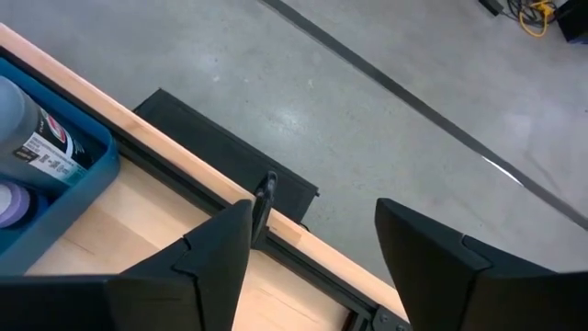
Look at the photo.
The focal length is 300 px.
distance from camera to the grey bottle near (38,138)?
0.19 m.
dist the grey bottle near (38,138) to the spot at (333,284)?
0.27 m.
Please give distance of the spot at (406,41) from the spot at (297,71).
0.70 m.
